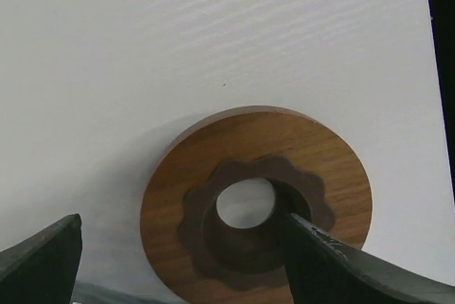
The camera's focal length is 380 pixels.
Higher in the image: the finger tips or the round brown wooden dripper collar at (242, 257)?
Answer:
the finger tips
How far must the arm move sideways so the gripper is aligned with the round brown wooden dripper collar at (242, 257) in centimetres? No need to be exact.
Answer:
right 3 cm
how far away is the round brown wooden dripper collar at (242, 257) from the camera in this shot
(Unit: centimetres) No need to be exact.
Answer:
18 cm
